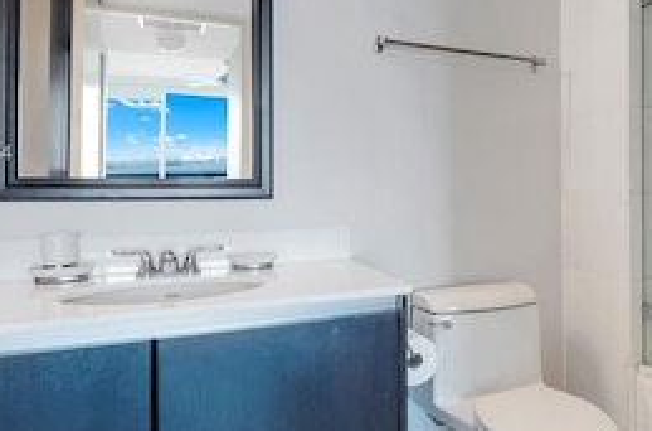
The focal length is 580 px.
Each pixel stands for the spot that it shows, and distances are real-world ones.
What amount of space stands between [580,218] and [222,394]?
4.63ft

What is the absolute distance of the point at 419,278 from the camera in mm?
2053

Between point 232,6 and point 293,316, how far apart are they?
98cm

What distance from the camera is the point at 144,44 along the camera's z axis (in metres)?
1.83

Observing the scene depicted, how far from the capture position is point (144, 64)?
183 cm

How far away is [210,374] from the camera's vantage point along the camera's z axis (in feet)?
4.52

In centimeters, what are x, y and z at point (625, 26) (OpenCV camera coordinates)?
(106, -67, 180)

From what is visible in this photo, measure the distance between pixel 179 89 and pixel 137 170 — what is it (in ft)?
0.84

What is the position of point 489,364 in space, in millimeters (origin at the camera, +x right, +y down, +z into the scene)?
(546, 477, 1858)

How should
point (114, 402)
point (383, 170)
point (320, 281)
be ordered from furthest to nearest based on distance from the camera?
1. point (383, 170)
2. point (320, 281)
3. point (114, 402)

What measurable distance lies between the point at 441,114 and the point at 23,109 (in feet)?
3.88

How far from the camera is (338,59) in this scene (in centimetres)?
193

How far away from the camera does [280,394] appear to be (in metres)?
1.41

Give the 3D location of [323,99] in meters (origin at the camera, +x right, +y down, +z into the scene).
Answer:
(0.02, -0.38, 1.93)

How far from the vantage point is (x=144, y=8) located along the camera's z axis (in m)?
1.83

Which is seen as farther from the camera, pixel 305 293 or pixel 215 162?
pixel 215 162

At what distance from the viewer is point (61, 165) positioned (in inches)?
70.7

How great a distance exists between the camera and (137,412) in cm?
135

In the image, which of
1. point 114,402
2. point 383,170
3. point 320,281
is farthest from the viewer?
point 383,170

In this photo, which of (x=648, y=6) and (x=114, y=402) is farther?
(x=648, y=6)

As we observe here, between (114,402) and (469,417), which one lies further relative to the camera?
(469,417)

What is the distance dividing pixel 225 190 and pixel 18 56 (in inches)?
23.7

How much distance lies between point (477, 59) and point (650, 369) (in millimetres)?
1268
